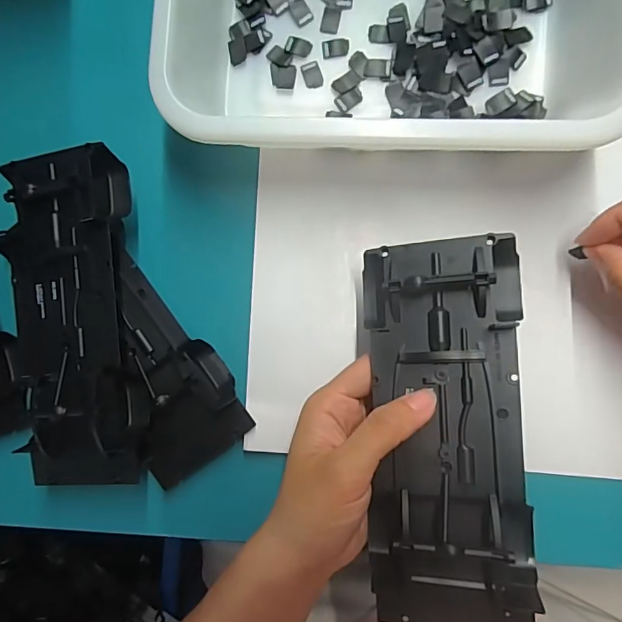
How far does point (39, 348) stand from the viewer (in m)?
0.259

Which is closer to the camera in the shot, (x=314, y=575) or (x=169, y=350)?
(x=314, y=575)

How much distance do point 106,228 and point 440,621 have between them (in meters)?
0.274

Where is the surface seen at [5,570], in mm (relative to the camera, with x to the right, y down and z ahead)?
(-330, 280, 448)

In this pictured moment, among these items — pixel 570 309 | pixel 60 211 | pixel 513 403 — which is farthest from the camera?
pixel 570 309

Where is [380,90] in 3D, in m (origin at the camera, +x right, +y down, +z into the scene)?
(0.040, -0.134, 0.306)

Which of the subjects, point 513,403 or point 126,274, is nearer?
point 513,403

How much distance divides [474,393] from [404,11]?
23.7 centimetres

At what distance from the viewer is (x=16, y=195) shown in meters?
0.256

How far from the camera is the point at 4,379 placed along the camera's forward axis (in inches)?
11.17

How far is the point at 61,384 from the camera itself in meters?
0.248

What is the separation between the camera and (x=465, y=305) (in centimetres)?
24.7

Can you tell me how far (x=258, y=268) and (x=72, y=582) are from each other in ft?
1.316

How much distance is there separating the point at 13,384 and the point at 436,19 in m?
0.354

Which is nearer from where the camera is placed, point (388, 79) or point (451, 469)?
point (451, 469)

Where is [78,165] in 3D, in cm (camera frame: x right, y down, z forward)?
(-13.3, -8.2, 25.5)

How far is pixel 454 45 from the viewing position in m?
0.304

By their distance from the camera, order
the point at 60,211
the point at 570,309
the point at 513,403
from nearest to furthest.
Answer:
the point at 513,403 < the point at 60,211 < the point at 570,309

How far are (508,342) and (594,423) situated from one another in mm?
95

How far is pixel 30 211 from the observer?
0.256 m

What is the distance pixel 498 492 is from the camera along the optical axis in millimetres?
229

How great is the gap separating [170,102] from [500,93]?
0.641 ft

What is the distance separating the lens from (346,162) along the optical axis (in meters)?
0.305
